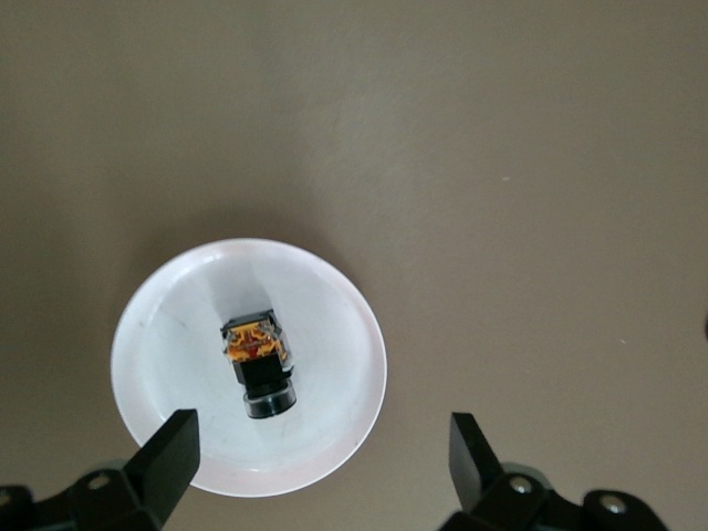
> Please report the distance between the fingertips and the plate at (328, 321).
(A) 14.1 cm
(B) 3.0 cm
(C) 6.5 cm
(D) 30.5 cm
(A) 14.1 cm
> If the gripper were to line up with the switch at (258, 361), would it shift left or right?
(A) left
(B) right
(A) left
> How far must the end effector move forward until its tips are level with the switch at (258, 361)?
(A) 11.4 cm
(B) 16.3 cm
(A) 11.4 cm
